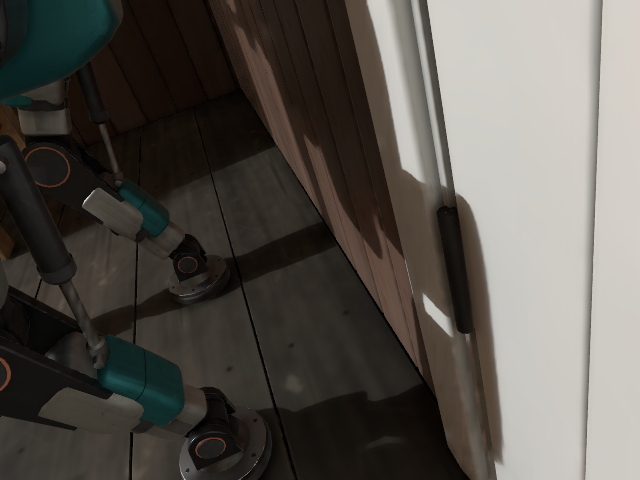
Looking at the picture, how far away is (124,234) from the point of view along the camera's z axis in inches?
27.78

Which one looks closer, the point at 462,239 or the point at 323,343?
the point at 462,239

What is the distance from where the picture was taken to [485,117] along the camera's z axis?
20.1 cm

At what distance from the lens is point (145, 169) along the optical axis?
1.270 m

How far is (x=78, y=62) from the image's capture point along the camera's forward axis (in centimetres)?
41.5

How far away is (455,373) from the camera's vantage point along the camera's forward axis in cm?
35.7

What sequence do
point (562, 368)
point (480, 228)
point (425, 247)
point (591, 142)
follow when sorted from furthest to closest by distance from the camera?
point (425, 247), point (480, 228), point (562, 368), point (591, 142)

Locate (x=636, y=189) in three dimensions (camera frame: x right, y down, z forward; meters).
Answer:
(0.085, -0.014, 0.138)

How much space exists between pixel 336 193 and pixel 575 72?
0.475 meters

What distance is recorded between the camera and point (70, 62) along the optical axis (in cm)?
41.0

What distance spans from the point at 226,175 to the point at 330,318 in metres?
0.552

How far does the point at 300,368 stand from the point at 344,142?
28.6 centimetres

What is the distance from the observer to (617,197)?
146mm

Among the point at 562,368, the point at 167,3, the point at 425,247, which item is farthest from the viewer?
the point at 167,3

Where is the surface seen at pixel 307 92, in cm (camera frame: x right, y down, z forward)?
(-1.3, -15.5, 53.6)

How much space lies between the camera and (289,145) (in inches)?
36.04

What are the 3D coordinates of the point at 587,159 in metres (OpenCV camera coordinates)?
(0.080, -0.024, 0.153)

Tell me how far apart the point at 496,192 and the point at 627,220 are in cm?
7.4

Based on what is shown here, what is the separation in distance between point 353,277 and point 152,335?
0.301 meters

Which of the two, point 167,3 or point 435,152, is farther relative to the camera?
point 167,3

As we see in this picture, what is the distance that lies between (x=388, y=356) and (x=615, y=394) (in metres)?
0.405

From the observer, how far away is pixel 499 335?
0.281m

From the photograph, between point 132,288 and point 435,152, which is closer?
point 435,152
